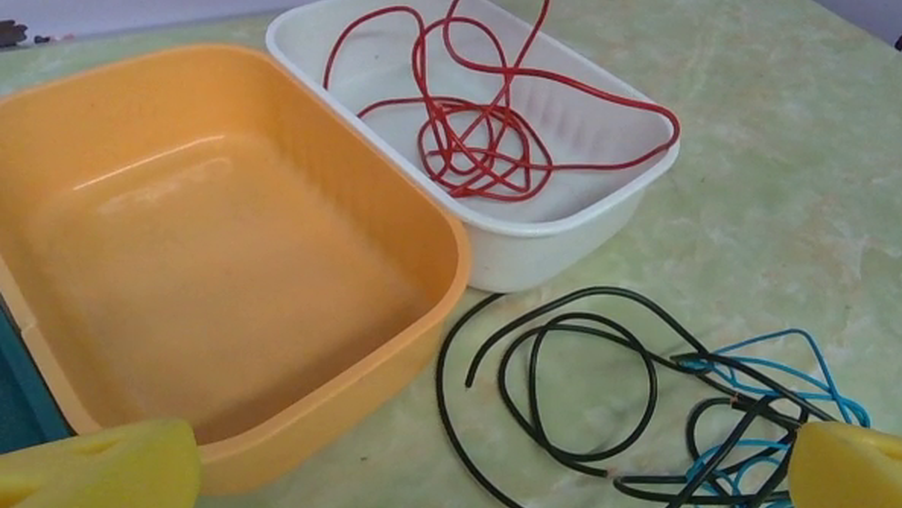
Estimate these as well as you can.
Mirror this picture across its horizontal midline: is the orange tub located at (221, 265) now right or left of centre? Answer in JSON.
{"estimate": "left"}
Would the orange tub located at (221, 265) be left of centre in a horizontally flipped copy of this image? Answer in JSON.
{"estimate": "no"}
